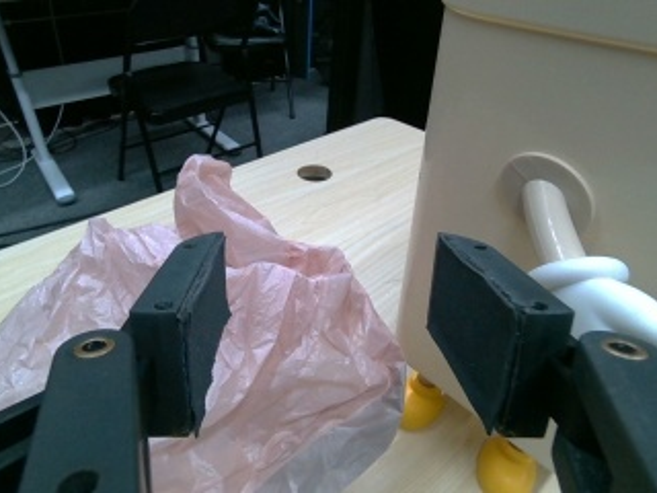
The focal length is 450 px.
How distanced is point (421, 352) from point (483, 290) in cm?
18.8

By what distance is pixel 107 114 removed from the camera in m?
2.196

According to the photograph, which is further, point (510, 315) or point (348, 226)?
point (348, 226)

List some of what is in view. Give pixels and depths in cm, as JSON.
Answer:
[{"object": "white arm-shaped knob", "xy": [610, 298], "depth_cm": 12.0}, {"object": "bag", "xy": [269, 339], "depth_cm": 17.4}]

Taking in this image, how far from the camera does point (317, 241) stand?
1.682 ft

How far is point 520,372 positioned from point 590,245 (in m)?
0.115

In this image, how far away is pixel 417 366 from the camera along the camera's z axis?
27.4 centimetres

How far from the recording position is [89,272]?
0.181m

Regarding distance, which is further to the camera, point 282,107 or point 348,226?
point 282,107

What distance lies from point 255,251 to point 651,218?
0.501ft

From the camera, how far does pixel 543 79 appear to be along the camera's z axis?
156 millimetres

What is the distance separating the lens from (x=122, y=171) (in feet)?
5.771

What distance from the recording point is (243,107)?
2.392 metres

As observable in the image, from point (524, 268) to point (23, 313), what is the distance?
0.230 m

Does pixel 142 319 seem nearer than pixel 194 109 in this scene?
Yes

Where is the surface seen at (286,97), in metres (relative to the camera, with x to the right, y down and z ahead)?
(-0.250, -0.867, 2.581)

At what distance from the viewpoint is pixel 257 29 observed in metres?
2.107

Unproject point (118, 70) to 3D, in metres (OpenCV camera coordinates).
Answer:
(-0.909, -0.759, 1.848)
